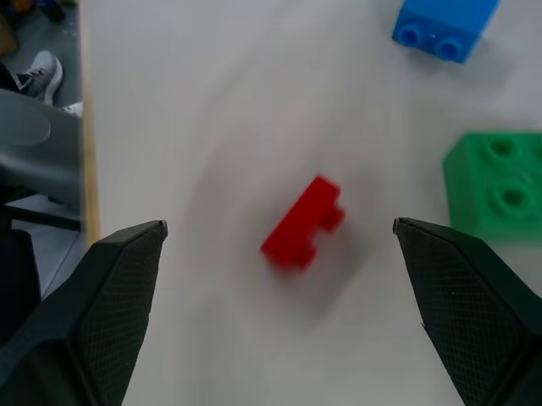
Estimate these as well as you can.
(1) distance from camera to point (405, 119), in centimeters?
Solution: 13.5cm.
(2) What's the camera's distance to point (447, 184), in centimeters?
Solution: 11.9cm.
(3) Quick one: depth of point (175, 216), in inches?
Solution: 5.2in.
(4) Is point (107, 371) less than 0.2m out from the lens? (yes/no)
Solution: Yes
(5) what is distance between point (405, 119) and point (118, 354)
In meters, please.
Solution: Close to 0.127m.
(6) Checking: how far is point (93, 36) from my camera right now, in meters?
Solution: Roughly 0.183m.
